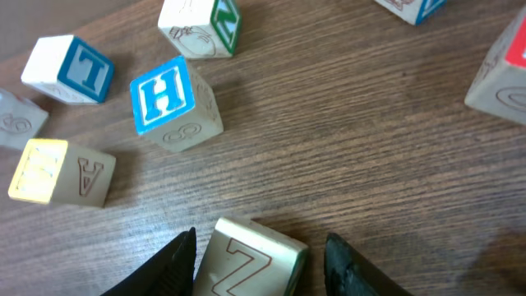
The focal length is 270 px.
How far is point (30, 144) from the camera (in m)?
0.14
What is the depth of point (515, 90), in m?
0.09
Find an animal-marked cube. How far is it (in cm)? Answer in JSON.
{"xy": [68, 71], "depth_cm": 15.2}
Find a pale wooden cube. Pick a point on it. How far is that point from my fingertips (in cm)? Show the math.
Where the fingertips would meet: pixel (259, 245), depth ≈ 9.5 cm
Pale wooden cube: pixel (200, 23), depth ≈ 13.1 cm
Forward = object depth - fingertip depth = 13.1 - 9.5 = 3.6 cm
Right of the fingertips ≈ -3.0 cm
Down from the fingertips ≈ -9.6 cm
Distance = √(forward² + right² + down²) = √(3.6² + (-3.0)² + (-9.6)²) = 10.7 cm
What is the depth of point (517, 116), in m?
0.10
